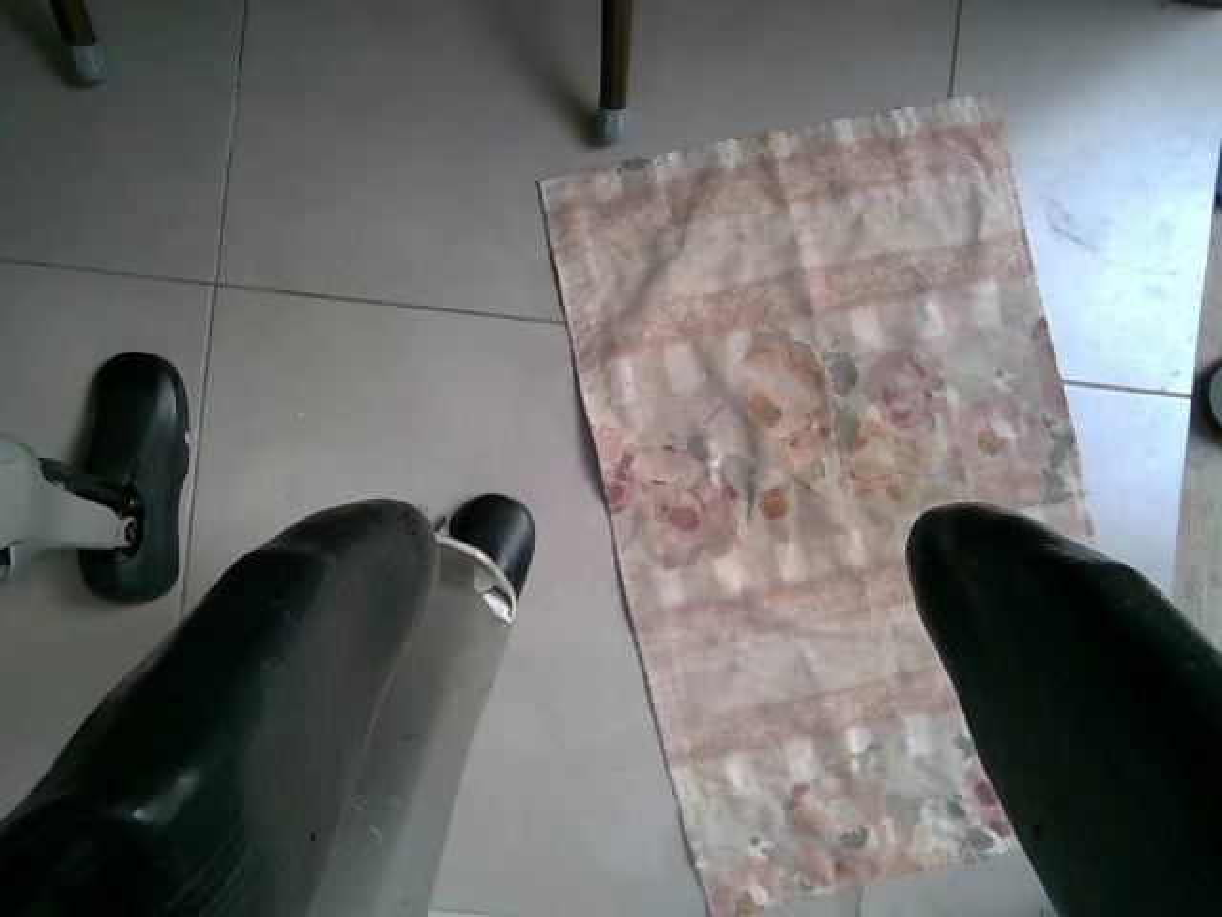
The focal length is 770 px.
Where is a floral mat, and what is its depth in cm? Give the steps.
Pixel: (823, 459)
Edge pixels: (767, 133), (925, 869)
Size in pixels = sqrt((925 - 767)^2 + (869 - 133)^2) = 753 px
Physical size ≈ 63.2 cm
Distance = focal length * physical size / size in pixels = 770 * 63.2 / 753 = 64.6 cm
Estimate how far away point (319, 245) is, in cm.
62.3
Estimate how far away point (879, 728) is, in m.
0.643
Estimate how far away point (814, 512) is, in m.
0.639
